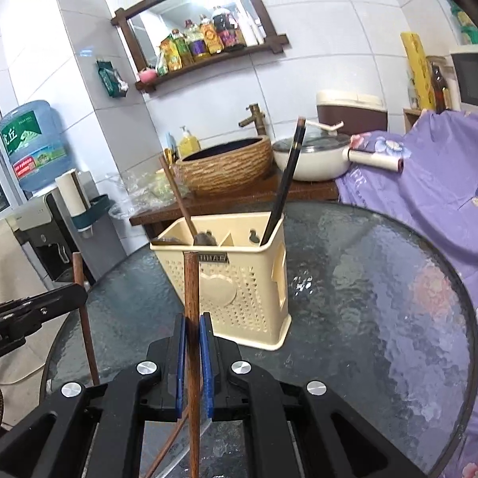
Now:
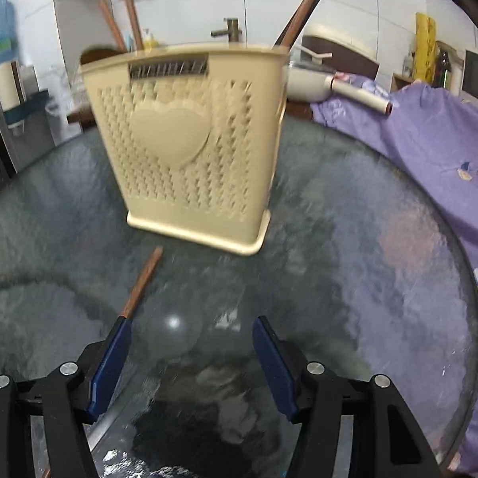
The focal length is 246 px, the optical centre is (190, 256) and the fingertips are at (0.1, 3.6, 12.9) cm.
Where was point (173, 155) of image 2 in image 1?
[218, 300]
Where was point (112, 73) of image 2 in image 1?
[174, 254]
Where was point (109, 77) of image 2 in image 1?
[172, 256]
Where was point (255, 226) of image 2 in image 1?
[276, 332]
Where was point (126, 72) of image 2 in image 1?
[182, 255]
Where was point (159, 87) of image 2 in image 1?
[203, 266]
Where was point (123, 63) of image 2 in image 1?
[180, 250]
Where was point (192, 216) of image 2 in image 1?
[236, 329]
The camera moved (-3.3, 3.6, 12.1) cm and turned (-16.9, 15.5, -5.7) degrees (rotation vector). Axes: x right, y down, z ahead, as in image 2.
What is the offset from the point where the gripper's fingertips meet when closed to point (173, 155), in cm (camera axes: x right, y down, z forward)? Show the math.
In image 1: (218, 300)
Lens distortion: too large to triangulate
Depth by eye: about 15.9 cm
Right of the camera: about -1.2 cm
Down from the camera: about -7.0 cm
From the fingertips = (right, down, depth) - fingertips = (-1.2, -7.0, 15.9) - (0.1, 3.6, 12.9) = (-1.3, -10.6, 3.0) cm
If I closed now, would that point be between the fingertips? no
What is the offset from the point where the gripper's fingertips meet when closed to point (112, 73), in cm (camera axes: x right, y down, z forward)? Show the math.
In image 1: (174, 254)
Lens distortion: too large to triangulate
Depth by eye: about 12.2 cm
Right of the camera: about -5.2 cm
Down from the camera: about -12.0 cm
From the fingertips = (right, down, depth) - fingertips = (-5.2, -12.0, 12.2) - (0.1, 3.6, 12.9) = (-5.3, -15.6, -0.7) cm
If I closed now, would that point be between the fingertips? no
